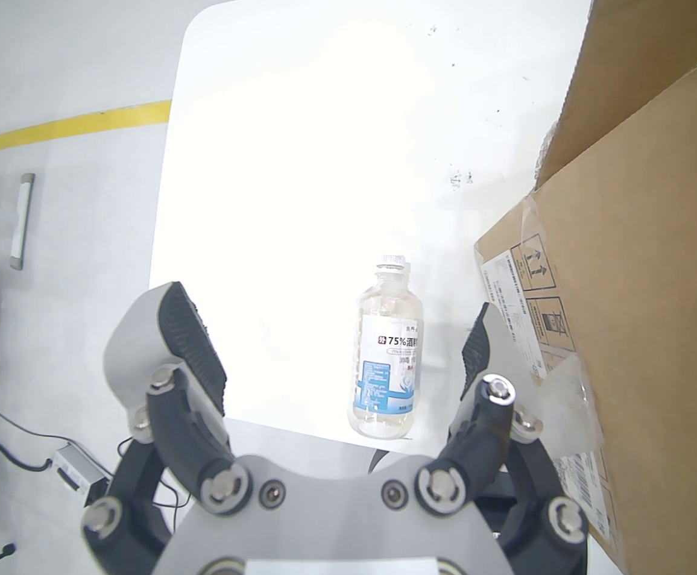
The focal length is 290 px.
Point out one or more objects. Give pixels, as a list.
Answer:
- clear bottle [387,354]

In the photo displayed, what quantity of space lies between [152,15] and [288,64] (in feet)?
4.80

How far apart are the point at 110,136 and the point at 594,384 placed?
1719 mm

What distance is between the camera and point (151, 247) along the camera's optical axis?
1106 mm

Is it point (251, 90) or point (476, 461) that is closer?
point (476, 461)

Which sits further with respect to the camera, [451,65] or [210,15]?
[210,15]

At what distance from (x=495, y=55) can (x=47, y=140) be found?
1.93 metres

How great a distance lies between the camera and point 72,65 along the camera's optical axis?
1.25 m

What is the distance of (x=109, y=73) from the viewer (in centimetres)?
119.6

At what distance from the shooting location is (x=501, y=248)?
245 millimetres

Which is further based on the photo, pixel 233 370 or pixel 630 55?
pixel 233 370

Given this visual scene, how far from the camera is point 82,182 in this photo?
1.19 metres

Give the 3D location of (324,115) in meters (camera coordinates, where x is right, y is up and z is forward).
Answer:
(-0.030, 0.219, 0.363)

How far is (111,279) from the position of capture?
112.9 centimetres

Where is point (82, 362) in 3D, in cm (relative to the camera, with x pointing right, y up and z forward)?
(-113.1, -31.9, 112.9)

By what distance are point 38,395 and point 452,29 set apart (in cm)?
192.9

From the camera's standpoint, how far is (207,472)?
0.193ft

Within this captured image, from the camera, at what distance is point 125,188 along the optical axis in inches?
45.04
